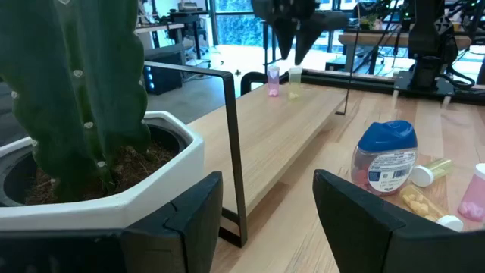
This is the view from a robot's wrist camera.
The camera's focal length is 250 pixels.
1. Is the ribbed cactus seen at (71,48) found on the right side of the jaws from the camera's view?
No
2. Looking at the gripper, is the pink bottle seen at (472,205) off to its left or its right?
My answer: right.
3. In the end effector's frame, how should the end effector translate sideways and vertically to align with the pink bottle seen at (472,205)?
The alignment correction needed for the pink bottle seen at (472,205) in the gripper frame is 24.6 cm right and 10.8 cm down.
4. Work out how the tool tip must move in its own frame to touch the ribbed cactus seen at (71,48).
The gripper should go 8.9 cm left, 5.6 cm up and 2.1 cm forward.
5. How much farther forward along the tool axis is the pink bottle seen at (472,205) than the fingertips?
Around 13.7 cm forward.
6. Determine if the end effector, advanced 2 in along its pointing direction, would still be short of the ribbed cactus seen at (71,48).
No
